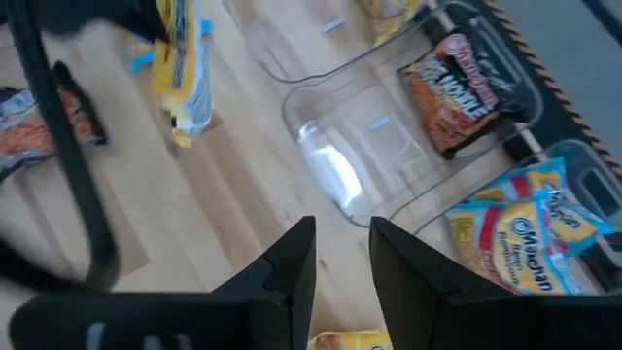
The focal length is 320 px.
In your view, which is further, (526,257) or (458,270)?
(526,257)

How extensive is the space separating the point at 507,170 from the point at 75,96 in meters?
0.58

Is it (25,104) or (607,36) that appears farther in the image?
(607,36)

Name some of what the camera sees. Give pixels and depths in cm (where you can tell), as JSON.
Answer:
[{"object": "clear bins", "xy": [360, 146]}, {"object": "maroon packet", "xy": [466, 88], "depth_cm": 36.4}, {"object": "light blue packet", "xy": [530, 228], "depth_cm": 32.8}]

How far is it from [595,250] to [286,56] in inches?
19.30

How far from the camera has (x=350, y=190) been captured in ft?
1.40

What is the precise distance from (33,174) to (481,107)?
1.883ft

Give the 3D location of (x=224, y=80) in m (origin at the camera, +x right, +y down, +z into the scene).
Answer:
(-0.129, -0.139, 0.443)

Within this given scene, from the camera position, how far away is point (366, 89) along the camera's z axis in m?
0.45

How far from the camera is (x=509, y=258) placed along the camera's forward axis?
34.5 cm

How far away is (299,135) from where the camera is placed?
17.15 inches

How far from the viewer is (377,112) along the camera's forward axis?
0.44 meters

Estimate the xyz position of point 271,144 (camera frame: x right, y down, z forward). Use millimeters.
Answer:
(-61, -46, 433)

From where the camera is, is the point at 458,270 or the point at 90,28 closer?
the point at 458,270

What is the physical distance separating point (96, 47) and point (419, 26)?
466 millimetres

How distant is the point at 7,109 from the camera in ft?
1.23

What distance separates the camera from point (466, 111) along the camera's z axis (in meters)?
0.37

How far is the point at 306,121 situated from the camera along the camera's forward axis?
1.440 ft
